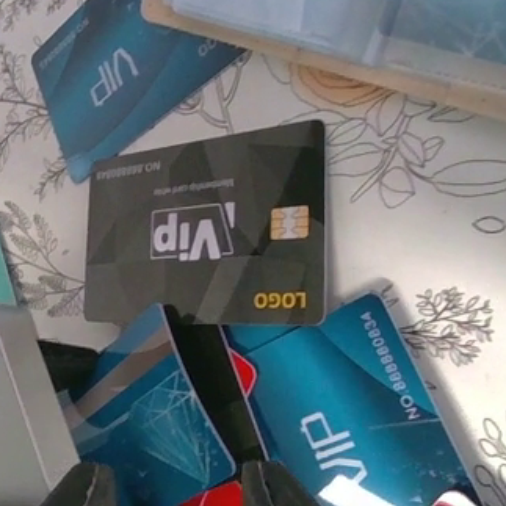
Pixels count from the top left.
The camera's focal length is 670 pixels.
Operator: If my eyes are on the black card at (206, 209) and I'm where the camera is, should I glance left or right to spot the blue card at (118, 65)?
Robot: left
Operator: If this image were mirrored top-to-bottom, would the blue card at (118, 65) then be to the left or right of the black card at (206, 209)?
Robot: left
